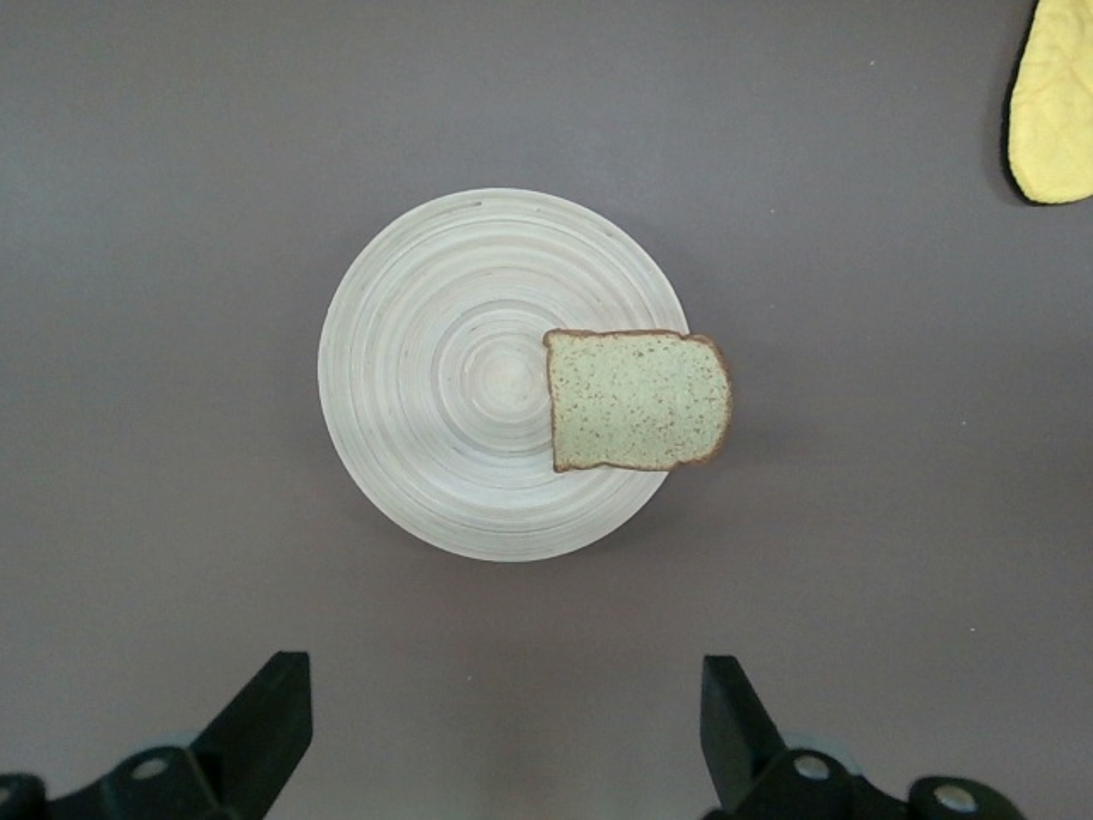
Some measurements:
With axes x right, y down, z forward, give the vector in centimeters that goes from the camera to the bread. (6.8, -1.3, 51.1)
